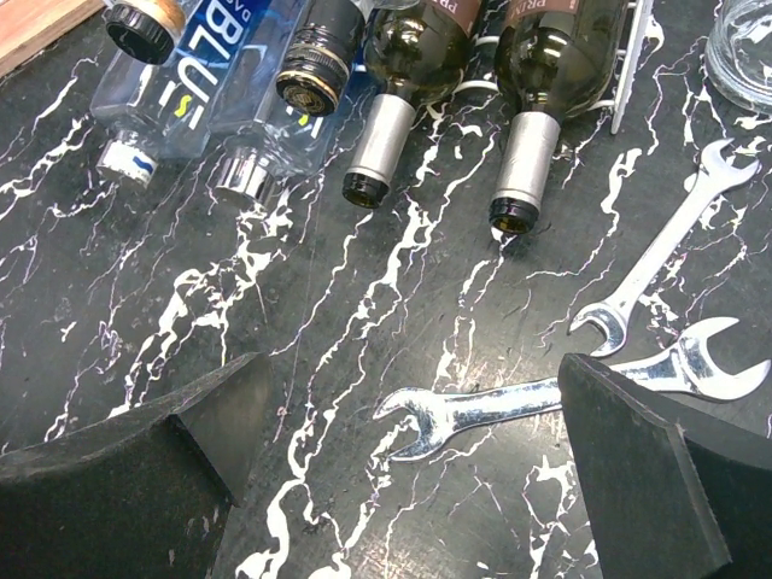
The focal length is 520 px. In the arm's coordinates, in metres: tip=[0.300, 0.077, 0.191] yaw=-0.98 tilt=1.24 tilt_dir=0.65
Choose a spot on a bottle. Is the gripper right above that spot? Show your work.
Bottle: at (556, 53)
Spot straight below the gripper: (462, 428)
Gap right in the image ~ 0.070 m
Gap up in the image ~ 0.206 m
Image right, in the arm's axes = (cos(yaw), sin(yaw)) = (cos(-0.98), sin(-0.98)) = (0.557, -0.830)
Image up, in the arm's axes = (-sin(yaw), cos(yaw)) = (0.830, 0.557)
Move = gap right * image right + gap up * image up = 0.070 * (0.557, -0.830) + 0.206 * (0.830, 0.557) = (0.210, 0.057) m
Target = tip + move = (0.300, 0.077) + (0.210, 0.057) = (0.510, 0.134) m
Distance to move = sqrt(0.210**2 + 0.057**2) = 0.218 m
Lined up (within 0.02 m)? 0.218 >= 0.02, so no
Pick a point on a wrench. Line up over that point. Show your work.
Wrench: at (719, 175)
Spot straight below the gripper: (462, 428)
Gap right in the image ~ 0.172 m
Gap up in the image ~ 0.153 m
Image right, in the arm's axes = (cos(yaw), sin(yaw)) = (cos(-0.98), sin(-0.98)) = (0.557, -0.830)
Image up, in the arm's axes = (-sin(yaw), cos(yaw)) = (0.830, 0.557)
Move = gap right * image right + gap up * image up = 0.172 * (0.557, -0.830) + 0.153 * (0.830, 0.557) = (0.223, -0.058) m
Target = tip + move = (0.300, 0.077) + (0.223, -0.058) = (0.523, 0.019) m
Distance to move = sqrt(0.223**2 + (-0.058)**2) = 0.230 m
Lined up before the move (within 0.02 m)? 0.230 >= 0.02, so no
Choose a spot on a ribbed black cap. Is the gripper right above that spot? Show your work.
Ribbed black cap: at (514, 214)
Spot straight below the gripper: (462, 428)
Gap right in the image ~ 0.037 m
Gap up in the image ~ 0.111 m
Image right, in the arm's axes = (cos(yaw), sin(yaw)) = (cos(-0.98), sin(-0.98)) = (0.557, -0.830)
Image up, in the arm's axes = (-sin(yaw), cos(yaw)) = (0.830, 0.557)
Move = gap right * image right + gap up * image up = 0.037 * (0.557, -0.830) + 0.111 * (0.830, 0.557) = (0.113, 0.031) m
Target = tip + move = (0.300, 0.077) + (0.113, 0.031) = (0.413, 0.108) m
Distance to move = sqrt(0.113**2 + 0.031**2) = 0.117 m
Lined up (within 0.02 m)? 0.117 >= 0.02, so no
